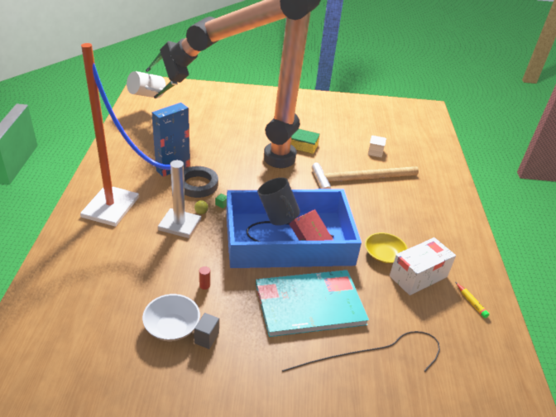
Input: what is distance between the book seen at (310, 303) and the box seen at (422, 266)
[A] 0.67 m
[B] 0.26 m
[C] 0.16 m
[D] 0.42 m
Output: [B]
Input: closer to camera: the block seen at (206, 330) or the spot at pixel (328, 214)?
[A] the block seen at (206, 330)
[B] the spot at pixel (328, 214)
Output: [A]
Input: Along the viewing direction, how far away is the book seen at (310, 303)?
[A] 2.24 m
[B] 1.19 m
Output: [B]
Input: Depth of the box seen at (422, 266) from the viewer?
[A] 0.77 m
[B] 1.23 m
Output: [B]
Input: How do the spot at pixel (346, 311) and the spot at pixel (539, 316) compare, which is closer to the camera?
[A] the spot at pixel (539, 316)
[B] the spot at pixel (346, 311)
Output: [B]
Input: What's the z-distance of the cylinder seen at (204, 277) from the camera?
[A] 2.11 m
[B] 1.19 m
[C] 0.67 m
Output: [B]
Input: Estimate the camera's range to the spot at pixel (261, 285).
[A] 2.49 m
[B] 1.22 m
[C] 10.47 m
[D] 5.11 m
Output: [B]
Input: does the camera sit more than 0.6 m from the spot at pixel (314, 239)
[A] No
[B] Yes
Output: [B]
